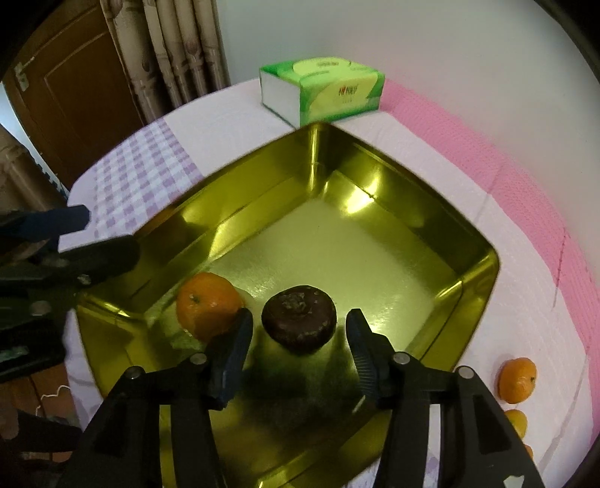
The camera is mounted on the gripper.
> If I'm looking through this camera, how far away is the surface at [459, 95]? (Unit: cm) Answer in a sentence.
Measured from the camera, the surface at [459, 95] is 23.9 centimetres away.
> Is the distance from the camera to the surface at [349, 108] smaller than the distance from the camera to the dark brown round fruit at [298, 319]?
no
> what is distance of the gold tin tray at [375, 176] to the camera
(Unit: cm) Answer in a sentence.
Seen from the camera, the gold tin tray at [375, 176] lies at a depth of 16.5 centimetres.
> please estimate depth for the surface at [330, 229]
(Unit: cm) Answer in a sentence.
Seen from the camera, the surface at [330, 229] lies at a depth of 17.2 centimetres.
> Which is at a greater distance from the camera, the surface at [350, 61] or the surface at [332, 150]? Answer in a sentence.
Out of the surface at [350, 61] and the surface at [332, 150], the one further from the camera is the surface at [350, 61].
